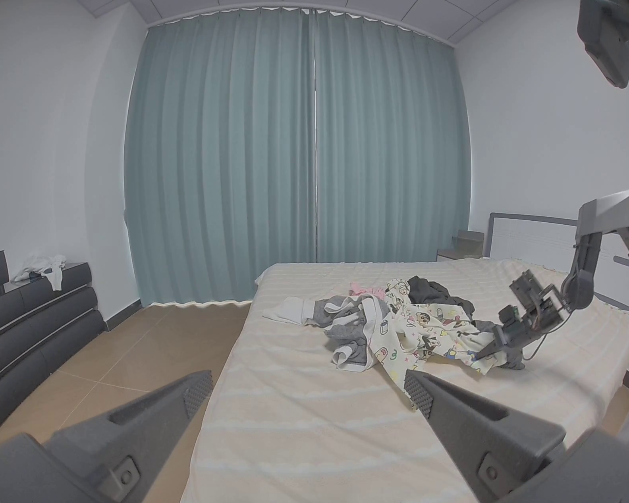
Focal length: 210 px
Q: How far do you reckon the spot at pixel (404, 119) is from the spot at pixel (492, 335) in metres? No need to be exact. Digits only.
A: 2.0
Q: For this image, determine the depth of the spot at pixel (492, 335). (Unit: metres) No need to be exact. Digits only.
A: 0.4
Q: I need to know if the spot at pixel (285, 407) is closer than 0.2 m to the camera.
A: No
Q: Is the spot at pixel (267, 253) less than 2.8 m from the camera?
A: Yes
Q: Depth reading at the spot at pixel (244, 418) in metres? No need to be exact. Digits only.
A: 0.3
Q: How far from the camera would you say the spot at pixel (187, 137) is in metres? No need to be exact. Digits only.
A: 1.4
